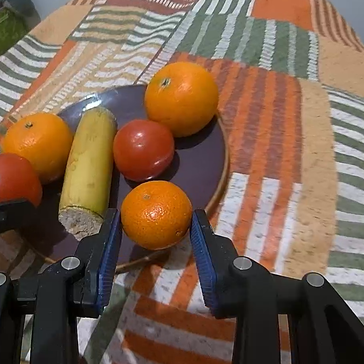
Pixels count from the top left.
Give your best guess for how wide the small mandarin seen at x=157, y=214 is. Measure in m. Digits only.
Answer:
0.033
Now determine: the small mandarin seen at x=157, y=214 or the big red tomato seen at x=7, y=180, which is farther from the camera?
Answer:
big red tomato
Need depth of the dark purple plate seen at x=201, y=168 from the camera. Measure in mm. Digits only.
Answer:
179
